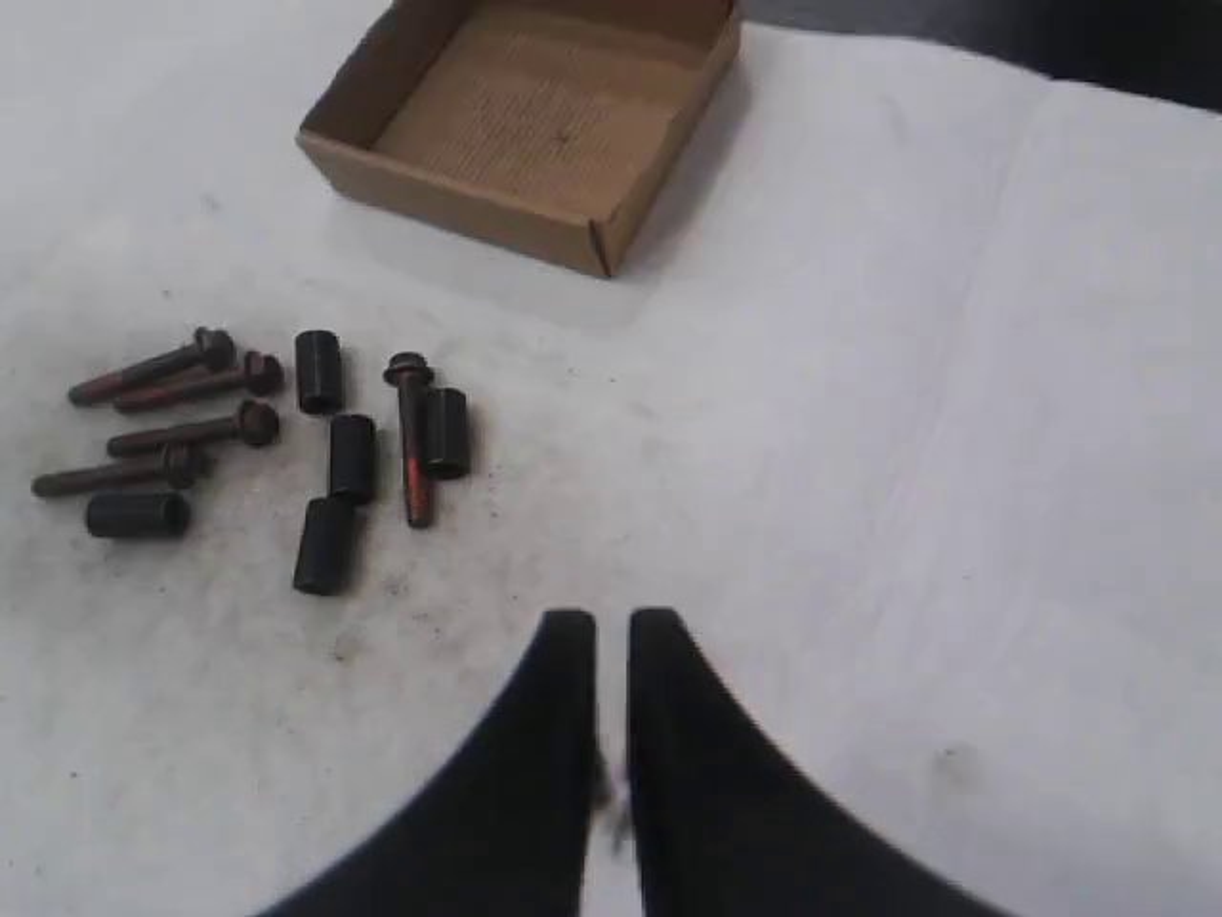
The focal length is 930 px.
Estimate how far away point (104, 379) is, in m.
0.414
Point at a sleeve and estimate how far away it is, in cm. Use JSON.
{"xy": [449, 430], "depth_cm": 36.5}
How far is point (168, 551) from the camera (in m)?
0.378
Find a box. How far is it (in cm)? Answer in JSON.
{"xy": [457, 199], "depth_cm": 40.1}
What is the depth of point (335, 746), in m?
0.330
